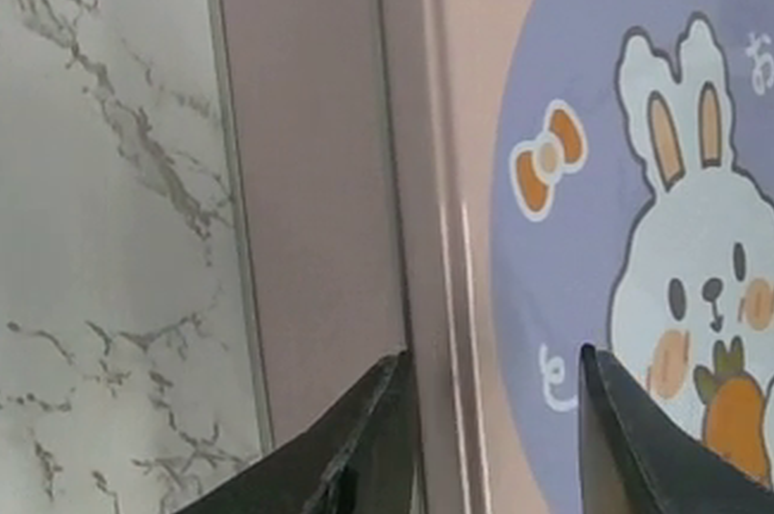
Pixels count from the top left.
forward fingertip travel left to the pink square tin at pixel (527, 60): 2.1 in
